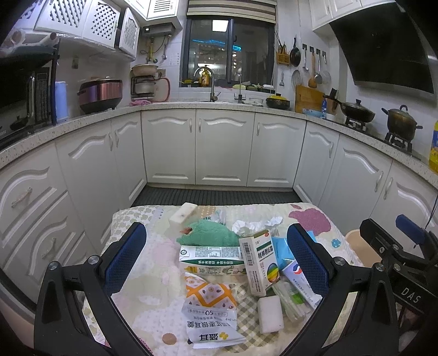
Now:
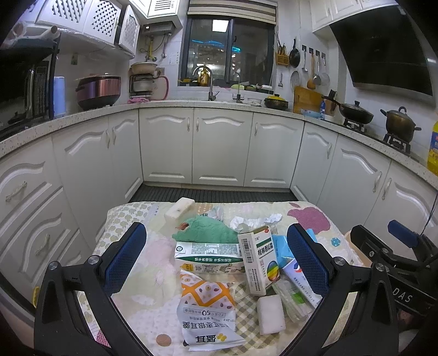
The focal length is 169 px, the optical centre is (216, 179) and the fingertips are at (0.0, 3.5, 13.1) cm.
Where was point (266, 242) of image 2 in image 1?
[266, 245]
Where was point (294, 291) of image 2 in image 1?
[293, 292]
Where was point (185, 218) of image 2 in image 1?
[189, 223]
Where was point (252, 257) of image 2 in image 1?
[253, 260]
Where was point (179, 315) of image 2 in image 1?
[184, 315]
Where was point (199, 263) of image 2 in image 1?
[202, 266]
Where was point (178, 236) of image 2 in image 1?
[182, 240]
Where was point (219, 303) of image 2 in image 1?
[222, 304]
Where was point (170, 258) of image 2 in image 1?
[174, 260]
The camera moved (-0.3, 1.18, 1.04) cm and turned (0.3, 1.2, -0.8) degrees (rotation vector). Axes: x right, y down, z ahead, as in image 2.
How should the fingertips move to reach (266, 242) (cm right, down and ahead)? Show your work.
Same point in image 1: (266, 245)
Lens distortion: small
With the camera's turn undone = (266, 245) rotated by (-0.3, -1.2, 0.8) degrees = (261, 246)
Parallax in x = 261 − 266 = -5 px, too small to triangulate
Estimated depth ≈ 23.7 cm
Right of the camera ≈ 7.6 cm
Down from the camera ≈ 9.6 cm
From the fingertips = (right, down, depth) − fingertips = (7.6, 9.6, 23.7) − (0.0, 3.5, 13.1) = (7.6, 6.1, 10.6) cm
Between the fingers? no
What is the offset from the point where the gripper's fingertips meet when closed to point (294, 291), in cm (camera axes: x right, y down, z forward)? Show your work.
Same point in image 1: (293, 292)
Lens distortion: too large to triangulate
Estimated depth ≈ 19.6 cm
Right of the camera ≈ 11.9 cm
Down from the camera ≈ 17.2 cm
From the fingertips = (right, down, depth) − fingertips = (11.9, 17.2, 19.6) − (0.0, 3.5, 13.1) = (11.9, 13.7, 6.5) cm
Between the fingers? no
